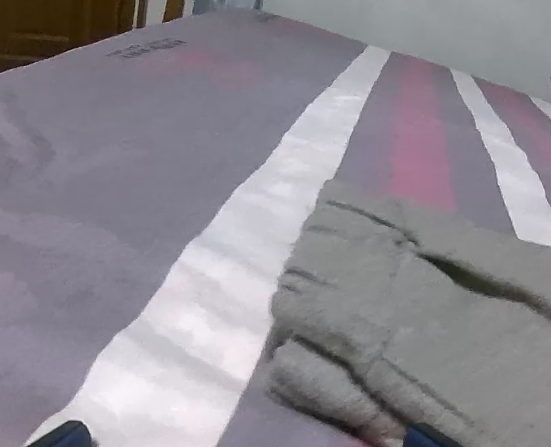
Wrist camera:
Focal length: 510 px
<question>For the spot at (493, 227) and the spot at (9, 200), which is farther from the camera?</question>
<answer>The more distant is the spot at (493, 227).</answer>
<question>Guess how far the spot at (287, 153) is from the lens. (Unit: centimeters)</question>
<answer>It's about 39.8 centimeters away.</answer>
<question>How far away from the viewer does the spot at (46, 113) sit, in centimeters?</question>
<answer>Estimated at 39.1 centimeters.</answer>
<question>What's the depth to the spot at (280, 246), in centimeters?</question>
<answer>The camera is 27.5 centimeters from the spot at (280, 246).</answer>
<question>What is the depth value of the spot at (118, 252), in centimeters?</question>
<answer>The spot at (118, 252) sits about 24.0 centimeters away.</answer>
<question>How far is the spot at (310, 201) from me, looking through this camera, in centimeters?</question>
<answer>32.9 centimeters from the camera.</answer>
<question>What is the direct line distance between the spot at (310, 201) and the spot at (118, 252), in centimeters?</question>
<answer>My estimate is 13.6 centimeters.</answer>
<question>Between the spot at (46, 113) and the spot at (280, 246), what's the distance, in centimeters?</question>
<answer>Approximately 25.0 centimeters.</answer>
